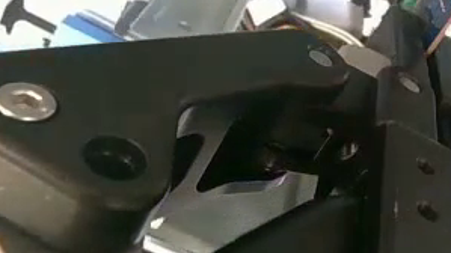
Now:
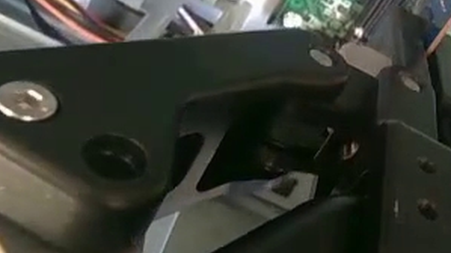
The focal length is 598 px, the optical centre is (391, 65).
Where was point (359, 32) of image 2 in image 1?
out of view
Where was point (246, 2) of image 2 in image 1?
out of view
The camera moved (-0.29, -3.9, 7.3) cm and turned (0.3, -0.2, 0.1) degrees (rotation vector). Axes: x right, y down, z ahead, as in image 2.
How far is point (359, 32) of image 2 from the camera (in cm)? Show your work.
In image 1: out of view, so can't triangulate
Depth by eye ≈ 27.3 cm
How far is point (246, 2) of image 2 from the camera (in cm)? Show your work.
In image 1: out of view, so can't triangulate
Depth by eye ≈ 27.4 cm
